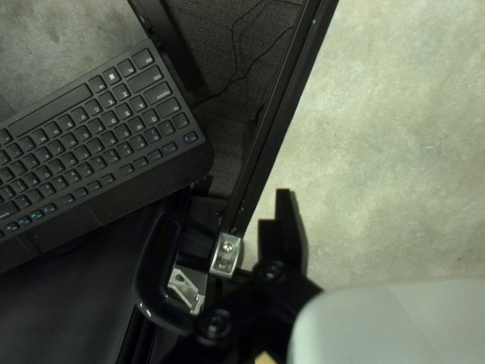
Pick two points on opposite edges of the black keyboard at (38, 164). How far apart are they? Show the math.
Actual size ≈ 12.5 cm
Edge pixels: (12, 117), (64, 211)
Size in the image = √((64 − 12)² + (211 − 117)²) = 107 px
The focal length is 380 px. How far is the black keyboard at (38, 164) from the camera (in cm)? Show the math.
Distance = focal length × actual size ÷ size in the image = 380 × 12.5 ÷ 107 = 44.4 cm
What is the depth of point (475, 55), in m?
0.260
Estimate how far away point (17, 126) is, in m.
0.442
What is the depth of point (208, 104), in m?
1.169
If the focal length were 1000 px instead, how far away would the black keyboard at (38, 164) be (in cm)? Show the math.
Distance = focal length × actual size ÷ size in the image = 1000 × 12.5 ÷ 107 = 116.8 cm
